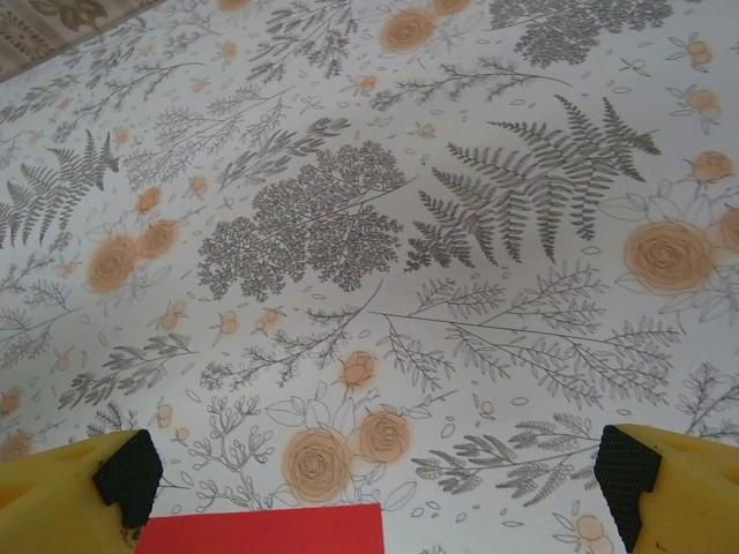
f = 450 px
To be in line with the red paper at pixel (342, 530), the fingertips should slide 0.6 in left.
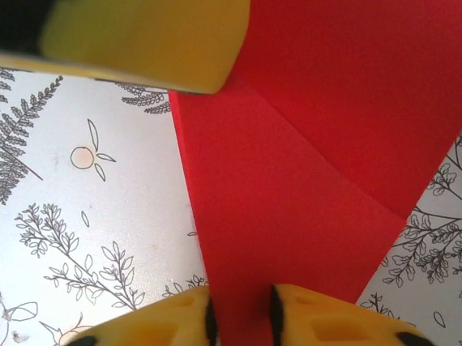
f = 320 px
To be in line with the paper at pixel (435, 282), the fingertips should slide 2.5 in right.
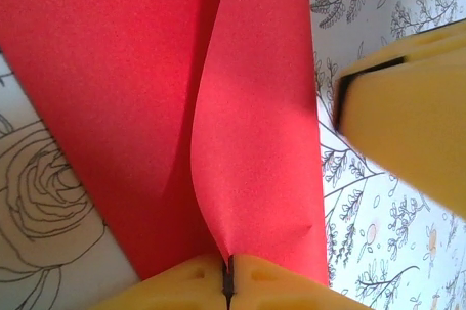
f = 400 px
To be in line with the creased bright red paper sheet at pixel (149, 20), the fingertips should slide 0.6 in left.
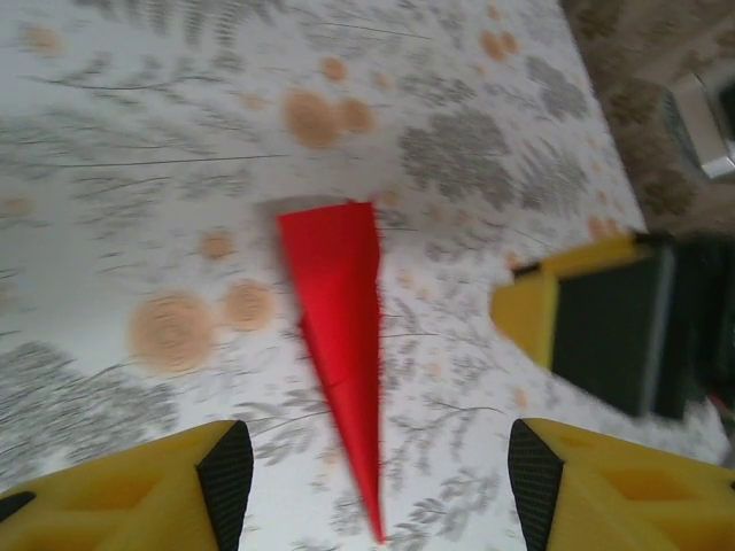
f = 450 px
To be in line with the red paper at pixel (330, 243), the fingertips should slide 1.1 in left.
